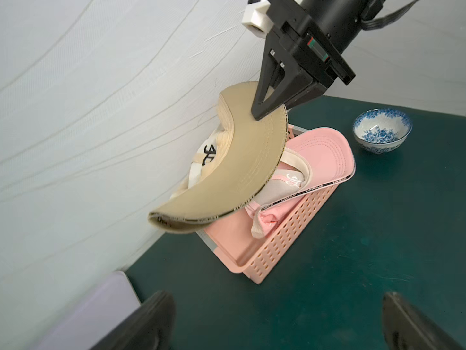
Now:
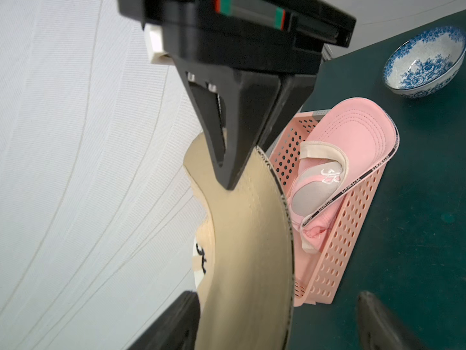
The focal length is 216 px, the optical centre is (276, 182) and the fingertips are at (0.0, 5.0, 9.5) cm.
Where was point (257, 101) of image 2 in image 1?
[299, 83]
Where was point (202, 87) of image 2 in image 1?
[275, 60]
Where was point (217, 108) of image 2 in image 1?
[272, 73]
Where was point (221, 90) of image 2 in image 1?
[287, 69]
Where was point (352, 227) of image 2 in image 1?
[297, 226]
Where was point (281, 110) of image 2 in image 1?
[305, 94]
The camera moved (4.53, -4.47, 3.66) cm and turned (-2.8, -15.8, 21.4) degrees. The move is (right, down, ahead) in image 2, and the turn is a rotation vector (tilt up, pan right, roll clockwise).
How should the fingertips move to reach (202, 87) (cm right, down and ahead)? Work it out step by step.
In image 1: (275, 60)
Lens distortion: small
Corrected for the turn = (275, 60) rotated by (2.8, 15.8, -21.4) degrees = (286, 43)
Disparity in x = 286 - 202 = 84 px
Pixels from centre = 286 - 276 = 10 px
Depth = (focal length · move right - pixels from centre · move ahead) / disparity = (216 · 4.53 - 10 · 3.66) / 84 = (978.48 - 36.6) / 84 = 941.88 / 84 = 11.2 cm
Right of the camera ≈ -3.9 cm
Down from the camera ≈ -4.6 cm
Offset = (right, down, depth) - fingertips = (-3.9, -4.6, 11.2) - (0.0, 5.0, 9.5) = (-3.9, -9.6, 1.7) cm
If I closed now, would that point be between the fingertips? no
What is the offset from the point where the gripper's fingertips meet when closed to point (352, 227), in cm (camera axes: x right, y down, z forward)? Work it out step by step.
In image 1: (297, 226)
Lens distortion: small
Corrected for the turn = (297, 226) rotated by (2.8, 15.8, -21.4) degrees = (373, 195)
Disparity in y = 195 - 227 = -32 px
Pixels from centre = 195 - 182 = 13 px
Depth = (focal length · move down - pixels from centre · move ahead) / disparity = (216 · (-4.47) - 13 · 3.66) / (-32) = (-965.52 - 47.58) / (-32) = -1013.1 / (-32) = 31.7 cm
Right of the camera ≈ 11.2 cm
Down from the camera ≈ 6.1 cm
Offset = (right, down, depth) - fingertips = (11.2, 6.1, 31.7) - (0.0, 5.0, 9.5) = (11.2, 1.1, 22.2) cm
If I closed now, would that point be between the fingertips? no
